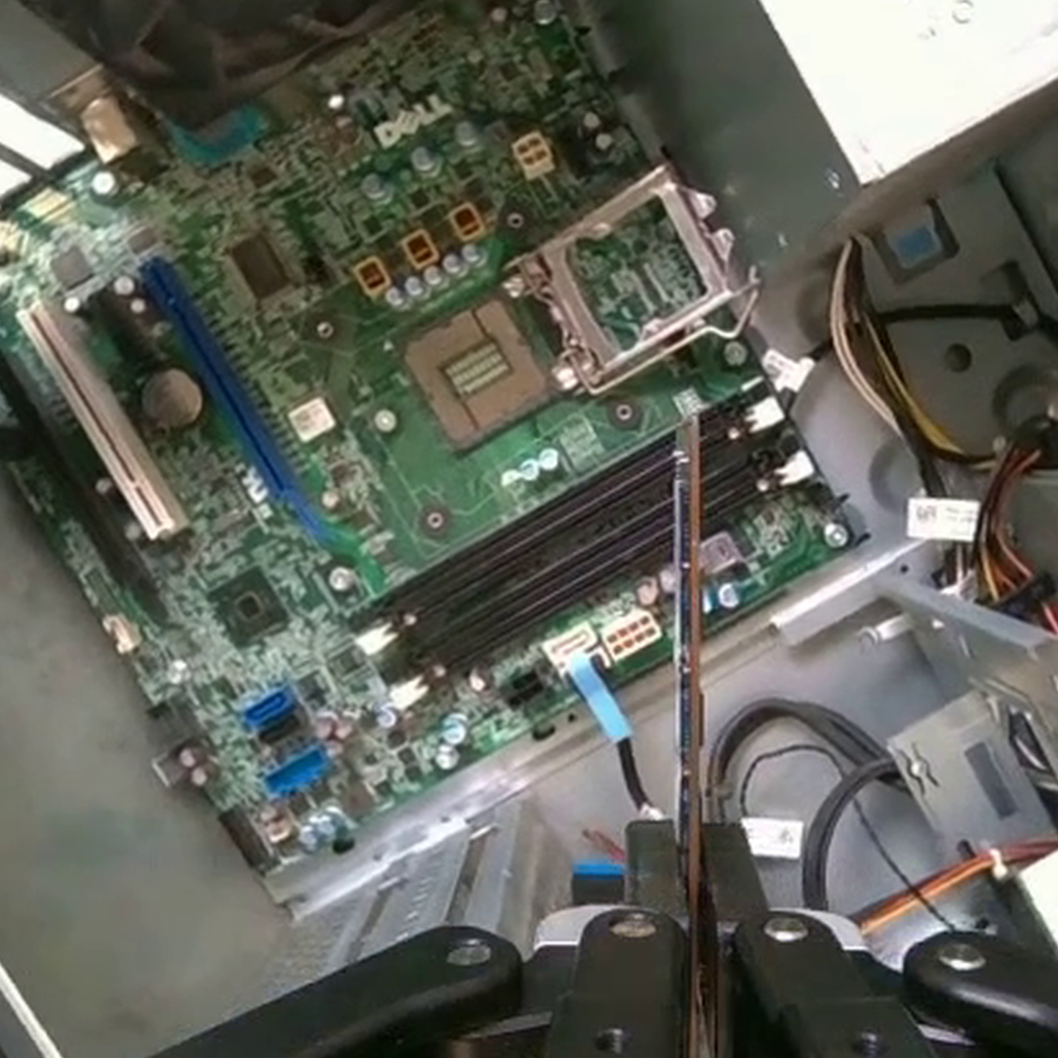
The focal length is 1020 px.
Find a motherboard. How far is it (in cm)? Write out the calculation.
Location: (331, 372)
Opposite edges: (78, 577), (719, 232)
Span in pixels = √((719 − 78)² + (577 − 232)²) = 728 px
Physical span ≈ 24.8 cm
Depth = focal length × physical span ÷ span in pixels = 1020 × 24.8 ÷ 728 = 34.7 cm
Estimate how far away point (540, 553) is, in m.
0.350
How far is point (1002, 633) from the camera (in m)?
0.244
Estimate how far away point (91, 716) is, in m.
0.327
